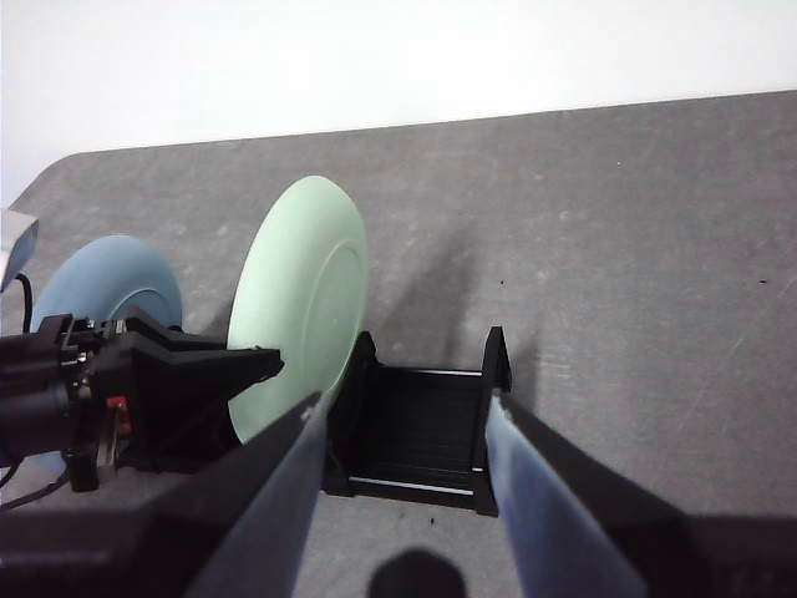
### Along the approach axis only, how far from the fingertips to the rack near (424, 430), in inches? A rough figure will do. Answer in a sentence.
Looking down the gripper's axis, the fingertips are behind the rack near (424, 430) by 11 inches.

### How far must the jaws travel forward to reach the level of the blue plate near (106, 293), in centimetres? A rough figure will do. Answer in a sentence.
Moving straight along its axis, the tool tip reaches the level of the blue plate near (106, 293) after 27 centimetres.

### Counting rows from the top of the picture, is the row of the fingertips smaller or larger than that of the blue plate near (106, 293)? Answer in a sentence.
The row number is larger for the fingertips.

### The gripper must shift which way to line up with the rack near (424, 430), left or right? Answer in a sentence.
Compared with the jaws, the rack near (424, 430) is off to the right.

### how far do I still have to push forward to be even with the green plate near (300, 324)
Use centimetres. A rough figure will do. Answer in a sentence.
Projected onto the approach axis, the distance from the fingertips to the green plate near (300, 324) comes to 19 centimetres.

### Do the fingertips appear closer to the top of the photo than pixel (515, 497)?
Yes.

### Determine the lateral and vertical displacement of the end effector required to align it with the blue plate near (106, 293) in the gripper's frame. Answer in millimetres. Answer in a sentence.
Aligning the claw with the blue plate near (106, 293) in the gripper's own frame takes 221 millimetres left and 75 millimetres down.

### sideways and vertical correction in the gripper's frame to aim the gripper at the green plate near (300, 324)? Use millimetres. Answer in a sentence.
The alignment correction needed for the green plate near (300, 324) in gripper coordinates is 65 millimetres left and 66 millimetres down.

